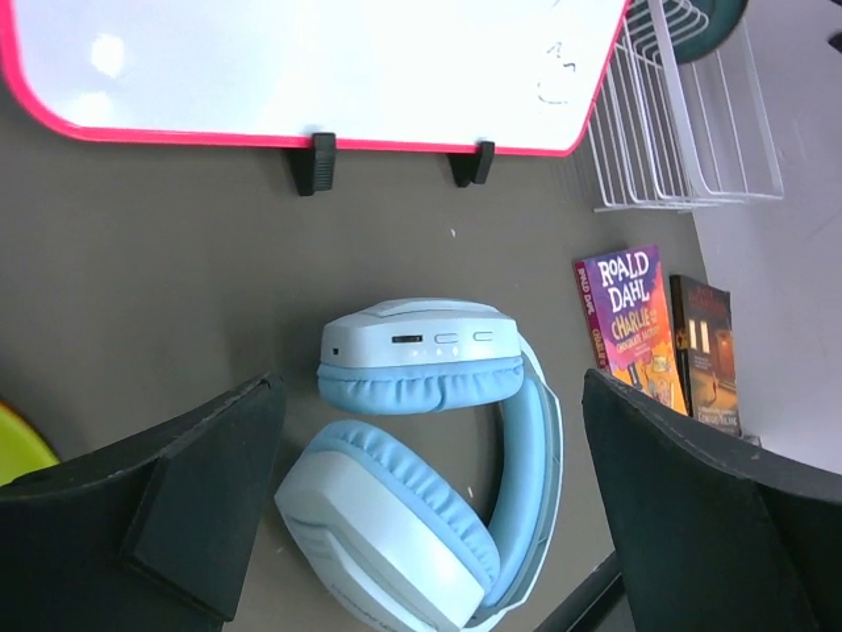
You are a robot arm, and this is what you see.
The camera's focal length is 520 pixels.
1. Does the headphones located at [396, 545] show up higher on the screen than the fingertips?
no
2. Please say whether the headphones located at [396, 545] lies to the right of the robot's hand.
no
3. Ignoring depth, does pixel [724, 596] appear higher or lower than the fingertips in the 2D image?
lower
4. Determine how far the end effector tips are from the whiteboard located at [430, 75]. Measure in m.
~0.230 m
